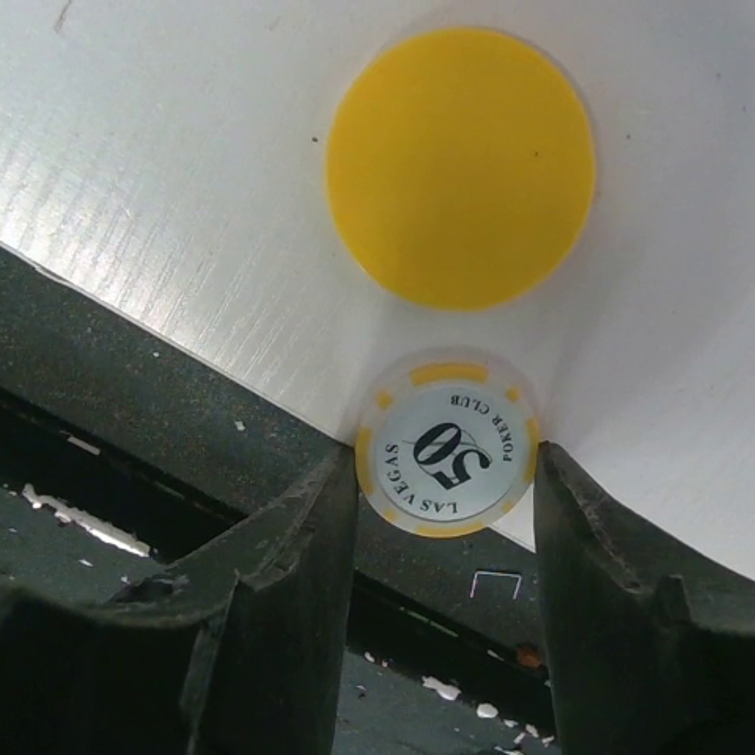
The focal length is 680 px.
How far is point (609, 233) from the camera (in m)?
0.137
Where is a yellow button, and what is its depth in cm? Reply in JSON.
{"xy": [460, 140], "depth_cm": 12.2}
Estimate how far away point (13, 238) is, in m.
0.121
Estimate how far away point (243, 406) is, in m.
0.155
